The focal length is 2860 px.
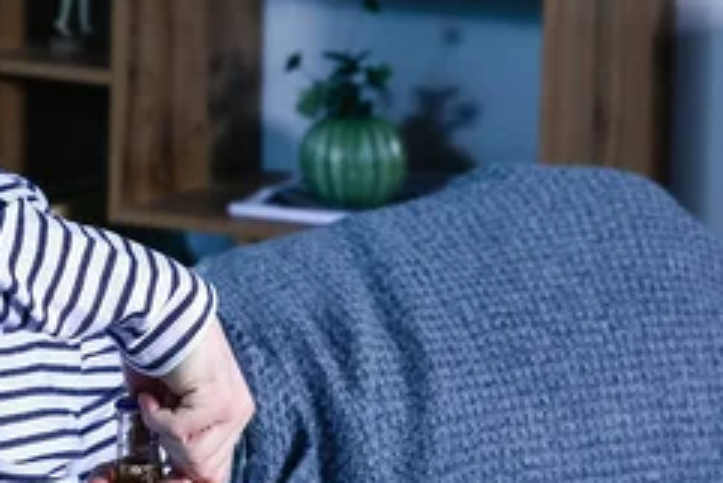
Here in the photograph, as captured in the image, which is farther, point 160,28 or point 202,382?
point 160,28

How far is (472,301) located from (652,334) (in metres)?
0.18

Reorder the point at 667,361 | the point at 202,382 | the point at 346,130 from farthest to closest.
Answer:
the point at 346,130, the point at 667,361, the point at 202,382

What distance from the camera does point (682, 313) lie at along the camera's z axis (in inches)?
95.0

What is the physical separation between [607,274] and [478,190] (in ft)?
0.46

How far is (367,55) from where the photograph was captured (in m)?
3.68

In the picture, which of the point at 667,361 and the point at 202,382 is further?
the point at 667,361

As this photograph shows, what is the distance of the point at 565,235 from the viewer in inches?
94.6

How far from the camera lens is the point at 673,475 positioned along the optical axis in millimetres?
2346

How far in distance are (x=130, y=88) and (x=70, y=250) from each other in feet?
7.21

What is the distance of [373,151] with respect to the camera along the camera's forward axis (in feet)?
11.7

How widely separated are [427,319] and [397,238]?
103 millimetres

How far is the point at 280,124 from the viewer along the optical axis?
3.90 metres

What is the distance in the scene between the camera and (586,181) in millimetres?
2493

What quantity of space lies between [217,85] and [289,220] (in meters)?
0.32

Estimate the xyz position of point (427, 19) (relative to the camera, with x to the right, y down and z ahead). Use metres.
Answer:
(0.09, -0.29, 3.81)

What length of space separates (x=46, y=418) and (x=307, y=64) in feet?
7.34

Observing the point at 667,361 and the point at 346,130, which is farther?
the point at 346,130

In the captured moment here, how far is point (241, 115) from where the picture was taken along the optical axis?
153 inches

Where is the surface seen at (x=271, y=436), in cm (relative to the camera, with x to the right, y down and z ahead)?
(-7, 14, 211)

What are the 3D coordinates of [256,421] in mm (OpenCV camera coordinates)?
(-78, 133, 2115)

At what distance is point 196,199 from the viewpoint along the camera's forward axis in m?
3.73

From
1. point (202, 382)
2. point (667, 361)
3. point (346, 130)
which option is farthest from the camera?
point (346, 130)
